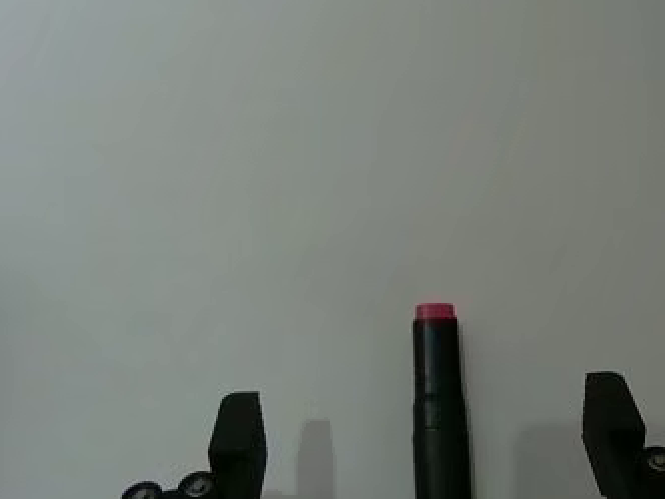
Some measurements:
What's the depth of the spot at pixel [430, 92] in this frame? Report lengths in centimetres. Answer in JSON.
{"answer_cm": 29}
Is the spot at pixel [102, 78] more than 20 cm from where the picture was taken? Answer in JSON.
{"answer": true}
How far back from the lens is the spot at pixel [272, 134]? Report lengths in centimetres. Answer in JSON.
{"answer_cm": 28}
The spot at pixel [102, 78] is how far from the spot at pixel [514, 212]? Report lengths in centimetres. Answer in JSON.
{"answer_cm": 16}
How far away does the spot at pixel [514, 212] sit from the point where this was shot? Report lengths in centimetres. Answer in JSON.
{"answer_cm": 27}
